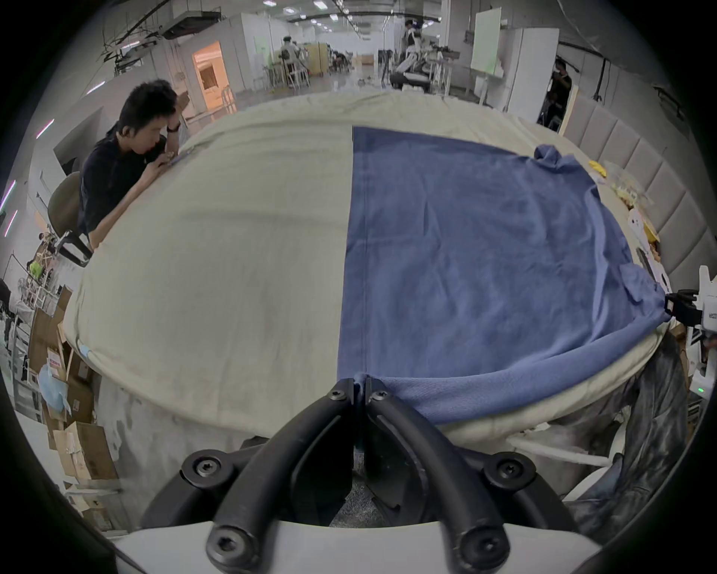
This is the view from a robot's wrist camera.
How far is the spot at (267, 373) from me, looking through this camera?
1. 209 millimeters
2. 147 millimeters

2

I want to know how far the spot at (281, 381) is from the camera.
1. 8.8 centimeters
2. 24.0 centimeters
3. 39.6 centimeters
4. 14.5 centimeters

4

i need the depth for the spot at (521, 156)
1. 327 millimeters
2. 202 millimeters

1

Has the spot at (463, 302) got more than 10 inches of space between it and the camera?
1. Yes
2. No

2

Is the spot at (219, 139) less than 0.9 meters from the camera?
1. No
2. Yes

2

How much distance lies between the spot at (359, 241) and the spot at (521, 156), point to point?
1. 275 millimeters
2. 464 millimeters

2

